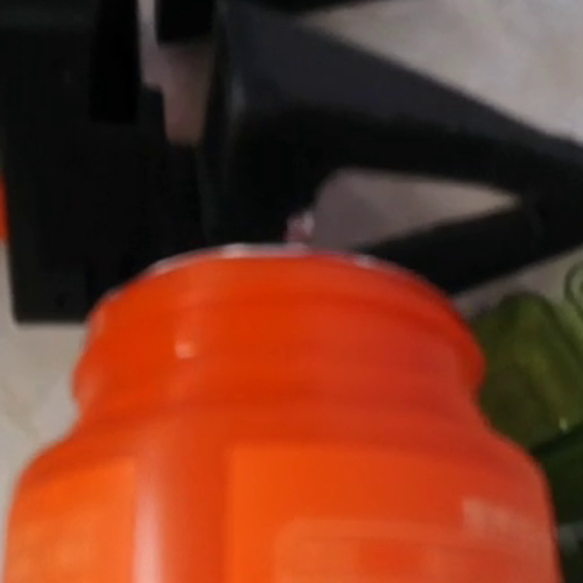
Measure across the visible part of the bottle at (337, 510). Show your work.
Physical span: about 4.6 cm
Edge pixels: (13, 510), (551, 510)
Span in the image = 551 - 13 = 538 px
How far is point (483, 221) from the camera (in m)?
0.151
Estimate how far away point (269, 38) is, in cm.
11.0
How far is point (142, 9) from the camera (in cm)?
24.2
